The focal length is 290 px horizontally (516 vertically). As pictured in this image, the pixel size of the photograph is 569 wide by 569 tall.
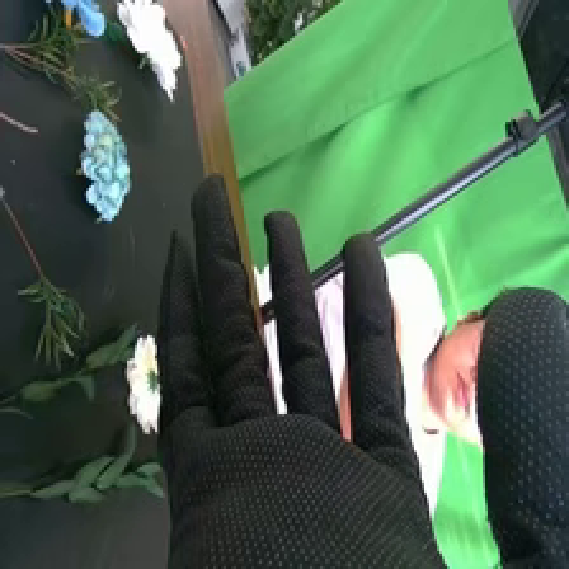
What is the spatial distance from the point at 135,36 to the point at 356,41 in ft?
4.26

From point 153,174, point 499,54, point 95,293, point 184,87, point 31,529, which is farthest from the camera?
point 499,54

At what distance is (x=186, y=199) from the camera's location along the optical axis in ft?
1.15

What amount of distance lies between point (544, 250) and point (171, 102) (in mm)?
1456

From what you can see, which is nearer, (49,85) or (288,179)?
(49,85)

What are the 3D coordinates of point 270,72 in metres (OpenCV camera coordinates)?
(-0.089, -0.626, 1.517)

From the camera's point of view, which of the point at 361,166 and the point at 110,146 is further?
the point at 361,166

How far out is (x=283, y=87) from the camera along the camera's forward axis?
1.49 m

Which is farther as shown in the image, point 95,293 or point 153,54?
point 153,54

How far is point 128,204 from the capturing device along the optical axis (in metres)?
0.25

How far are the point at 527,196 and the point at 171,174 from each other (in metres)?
1.46

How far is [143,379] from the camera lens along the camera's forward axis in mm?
219

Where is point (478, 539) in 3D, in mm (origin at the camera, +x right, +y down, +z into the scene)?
(780, 590, 1157)

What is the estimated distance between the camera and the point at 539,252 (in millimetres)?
1178

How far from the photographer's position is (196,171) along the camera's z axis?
0.39 meters

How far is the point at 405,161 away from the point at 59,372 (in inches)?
55.27

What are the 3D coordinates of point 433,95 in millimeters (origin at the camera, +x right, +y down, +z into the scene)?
(645, -466, 1262)

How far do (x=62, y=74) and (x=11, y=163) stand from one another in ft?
0.21

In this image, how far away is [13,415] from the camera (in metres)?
0.14

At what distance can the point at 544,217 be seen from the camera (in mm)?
1192

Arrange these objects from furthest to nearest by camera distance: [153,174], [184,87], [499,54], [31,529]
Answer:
[499,54]
[184,87]
[153,174]
[31,529]

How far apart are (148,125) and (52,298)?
0.18 meters

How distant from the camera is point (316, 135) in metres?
1.44
